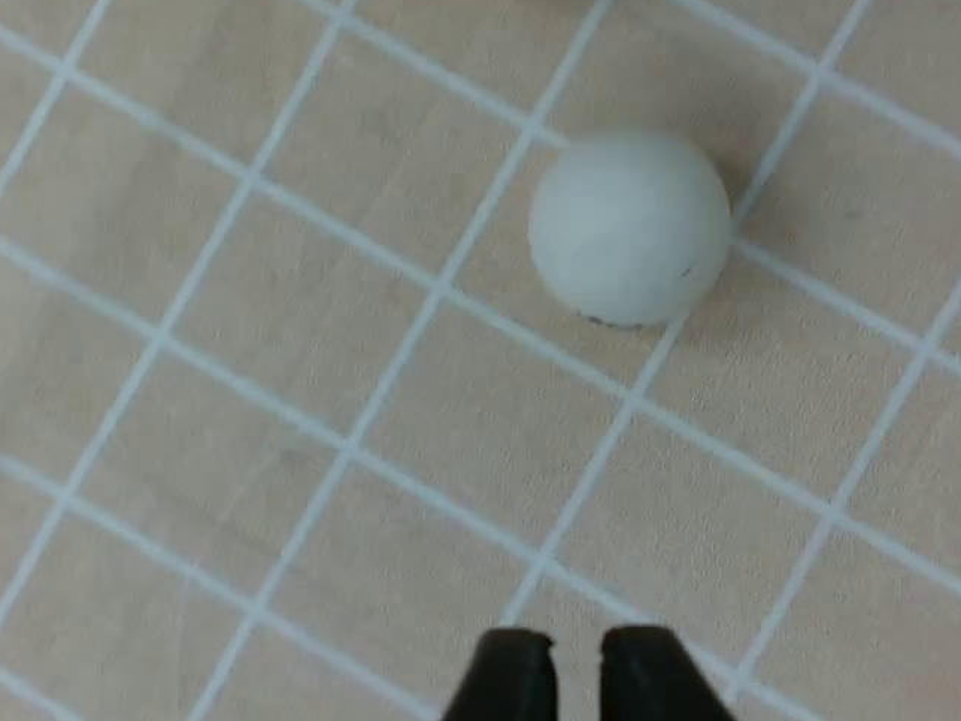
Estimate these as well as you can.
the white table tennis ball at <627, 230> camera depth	25cm.
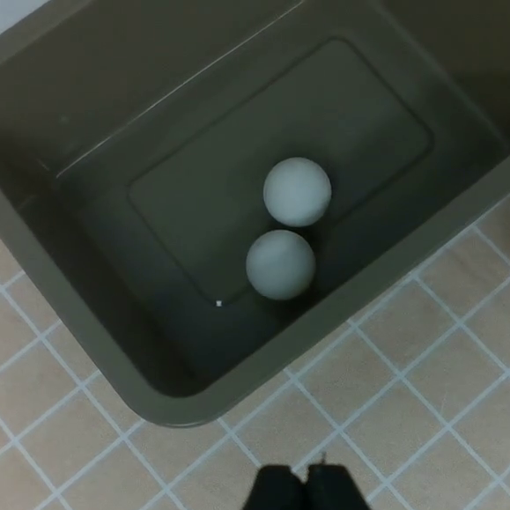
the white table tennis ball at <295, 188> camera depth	44cm.
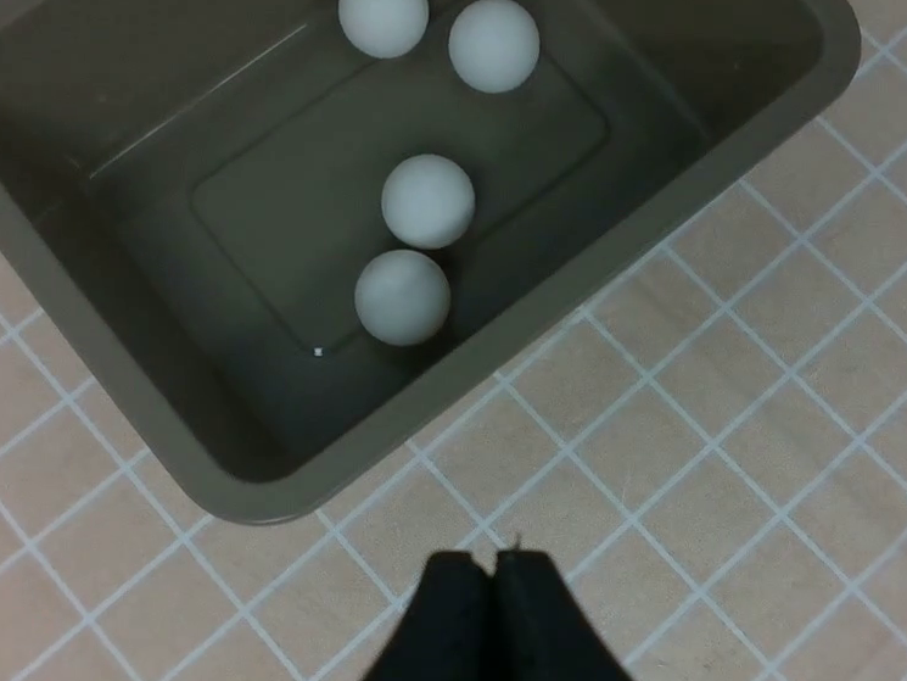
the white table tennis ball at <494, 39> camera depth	45cm.
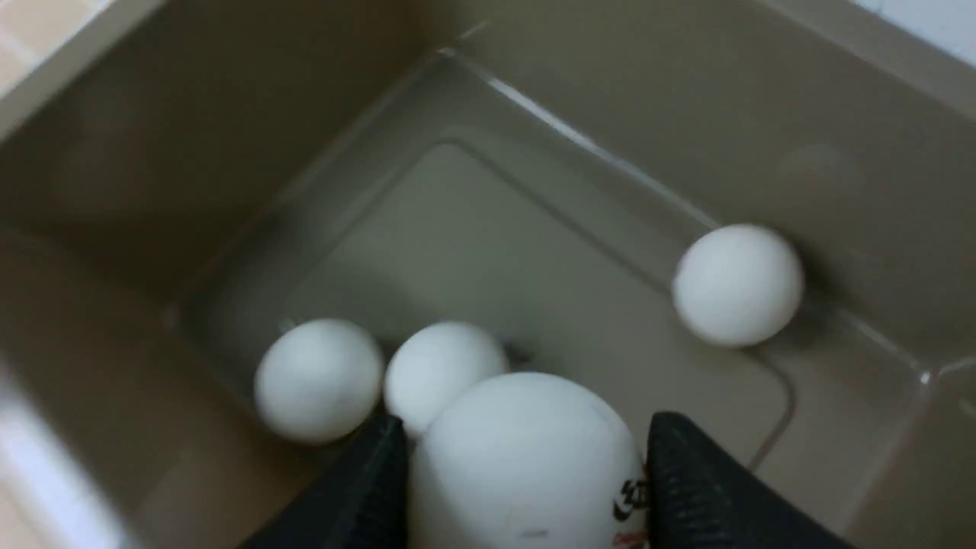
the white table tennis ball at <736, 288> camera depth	22cm.
